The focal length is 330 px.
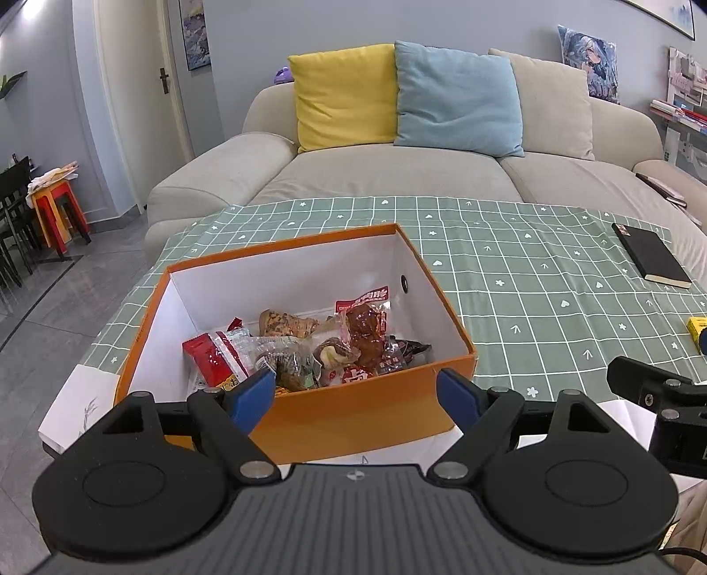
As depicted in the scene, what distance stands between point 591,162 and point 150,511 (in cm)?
135.3

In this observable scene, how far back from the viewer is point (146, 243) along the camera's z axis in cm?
78.5

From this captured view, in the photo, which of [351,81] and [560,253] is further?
[351,81]

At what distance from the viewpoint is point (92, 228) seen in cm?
186.5

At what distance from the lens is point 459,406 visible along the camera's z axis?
0.367 feet

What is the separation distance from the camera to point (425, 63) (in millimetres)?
889

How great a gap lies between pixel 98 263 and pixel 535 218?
2.144m

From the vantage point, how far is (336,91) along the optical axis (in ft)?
3.315

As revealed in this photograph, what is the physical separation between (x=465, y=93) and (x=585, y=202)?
53.6 centimetres

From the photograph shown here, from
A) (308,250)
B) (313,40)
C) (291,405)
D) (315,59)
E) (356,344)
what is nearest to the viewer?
(291,405)

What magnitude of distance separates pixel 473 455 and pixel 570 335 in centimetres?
39.9

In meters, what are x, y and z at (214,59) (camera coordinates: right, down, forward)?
(-0.693, -1.162, 1.210)

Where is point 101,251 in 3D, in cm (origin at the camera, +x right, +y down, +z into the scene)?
(-164.5, -29.1, 166.6)

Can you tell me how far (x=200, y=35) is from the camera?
1.779 meters

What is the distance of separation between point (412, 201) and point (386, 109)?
54.3cm

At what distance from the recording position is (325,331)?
0.368m

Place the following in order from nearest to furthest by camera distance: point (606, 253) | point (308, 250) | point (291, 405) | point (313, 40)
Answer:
point (291, 405)
point (308, 250)
point (606, 253)
point (313, 40)

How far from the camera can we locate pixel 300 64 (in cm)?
97.6

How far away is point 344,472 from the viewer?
60 millimetres

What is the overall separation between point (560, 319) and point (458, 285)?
0.161m

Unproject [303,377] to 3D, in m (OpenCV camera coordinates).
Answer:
(-0.049, 0.077, 0.302)

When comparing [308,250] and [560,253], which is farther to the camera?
[560,253]

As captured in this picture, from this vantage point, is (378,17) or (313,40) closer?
(378,17)
